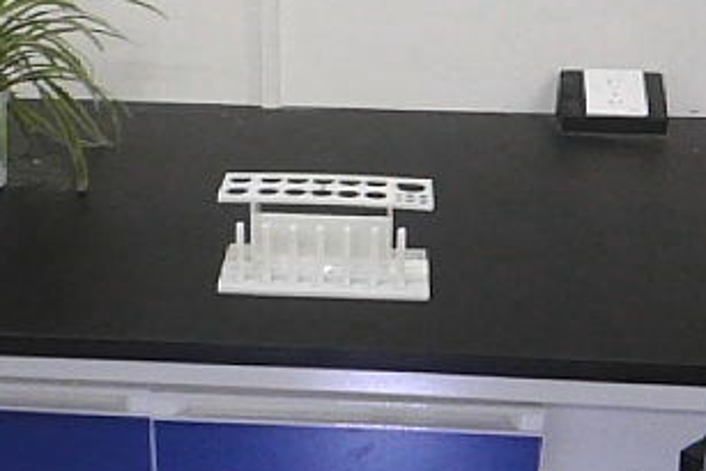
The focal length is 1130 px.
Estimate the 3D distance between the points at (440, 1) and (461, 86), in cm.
13.2
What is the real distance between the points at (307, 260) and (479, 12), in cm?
63.6
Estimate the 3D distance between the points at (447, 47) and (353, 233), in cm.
58.6
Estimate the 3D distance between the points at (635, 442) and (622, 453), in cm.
2.6
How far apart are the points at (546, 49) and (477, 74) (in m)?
0.106
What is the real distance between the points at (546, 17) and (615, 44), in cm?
11.3
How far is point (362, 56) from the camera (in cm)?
168.3
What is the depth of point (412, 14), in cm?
165.3
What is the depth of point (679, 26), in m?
1.636
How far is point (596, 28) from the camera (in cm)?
164.1
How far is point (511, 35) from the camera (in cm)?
165.1
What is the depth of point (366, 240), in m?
1.187
